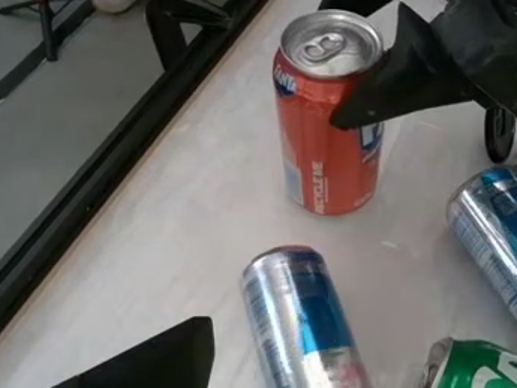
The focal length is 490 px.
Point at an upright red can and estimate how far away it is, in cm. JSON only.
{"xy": [324, 111], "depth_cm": 25.3}
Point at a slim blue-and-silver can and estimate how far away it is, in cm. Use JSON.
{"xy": [315, 373], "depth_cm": 23.5}
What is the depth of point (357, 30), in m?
0.26
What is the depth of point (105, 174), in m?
0.35
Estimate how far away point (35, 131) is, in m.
1.47
